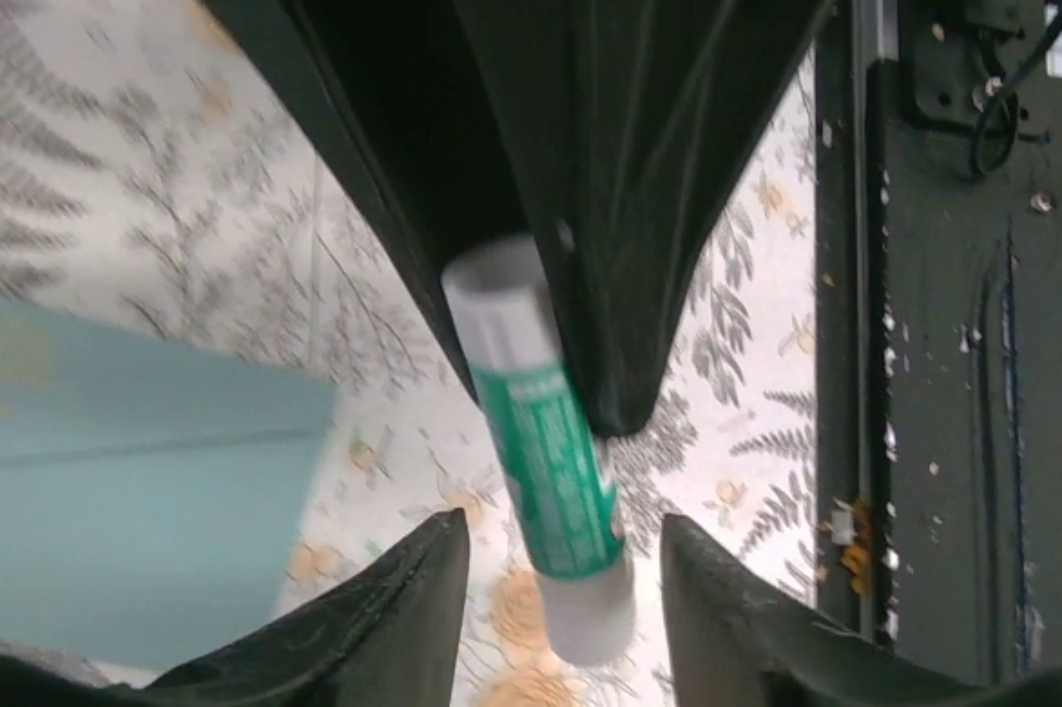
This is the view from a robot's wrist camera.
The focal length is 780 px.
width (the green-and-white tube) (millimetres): 16
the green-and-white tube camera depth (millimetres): 130
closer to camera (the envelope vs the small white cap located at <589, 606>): small white cap
